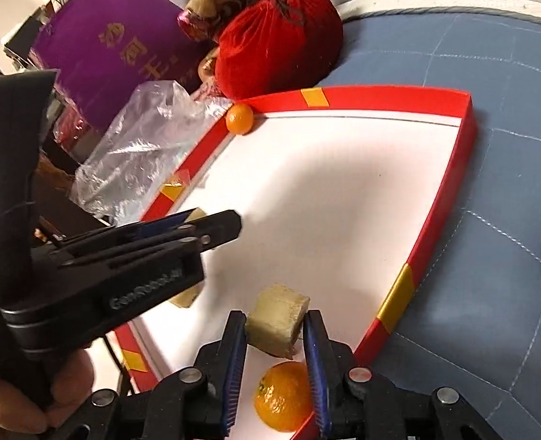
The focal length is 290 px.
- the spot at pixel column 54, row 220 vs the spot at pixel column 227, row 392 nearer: The spot at pixel column 227, row 392.
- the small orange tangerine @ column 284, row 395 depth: 11cm.
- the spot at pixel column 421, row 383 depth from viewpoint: 10cm.
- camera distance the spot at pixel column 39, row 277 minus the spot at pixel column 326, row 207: -10cm.
